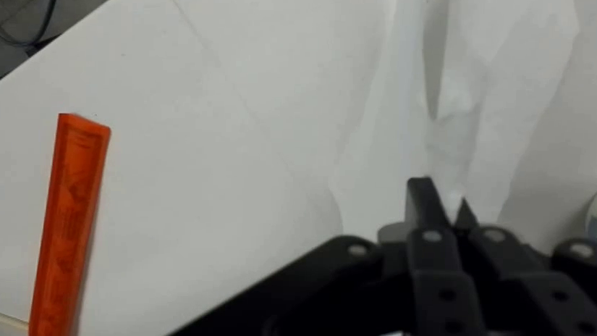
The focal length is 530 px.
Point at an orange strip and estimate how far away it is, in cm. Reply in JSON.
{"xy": [71, 239], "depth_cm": 33.9}
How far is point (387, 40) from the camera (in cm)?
25.5
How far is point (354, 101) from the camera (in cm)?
27.2
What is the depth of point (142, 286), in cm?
35.6
